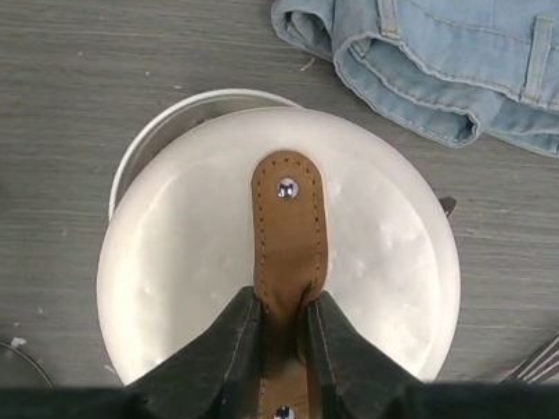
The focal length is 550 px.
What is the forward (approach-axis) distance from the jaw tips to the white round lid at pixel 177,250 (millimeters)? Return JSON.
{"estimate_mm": 9}
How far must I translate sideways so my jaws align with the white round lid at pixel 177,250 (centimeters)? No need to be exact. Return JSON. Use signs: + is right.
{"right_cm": -3}
